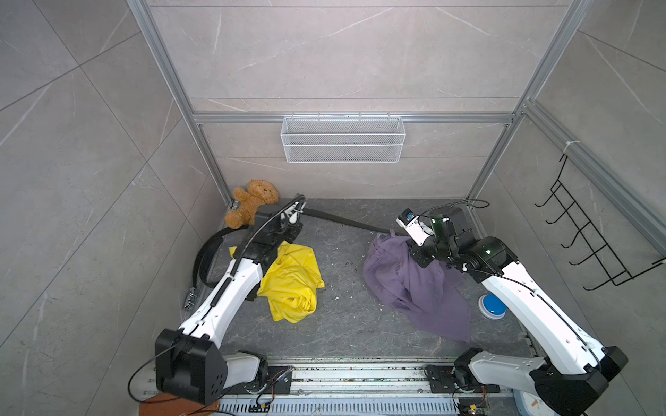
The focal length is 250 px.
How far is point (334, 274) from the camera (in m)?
0.978
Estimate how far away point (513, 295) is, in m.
0.439
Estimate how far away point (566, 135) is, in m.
0.731
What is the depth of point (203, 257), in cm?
102.9
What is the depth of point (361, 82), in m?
0.852
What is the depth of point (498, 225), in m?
1.086
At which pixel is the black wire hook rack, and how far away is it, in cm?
(617, 274), 58.9 cm
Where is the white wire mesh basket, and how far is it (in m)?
(325, 135), 0.991 m
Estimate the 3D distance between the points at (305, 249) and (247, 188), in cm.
39.9
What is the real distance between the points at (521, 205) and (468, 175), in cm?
27.3
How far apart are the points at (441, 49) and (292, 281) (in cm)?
88.3
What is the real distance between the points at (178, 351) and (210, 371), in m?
0.080
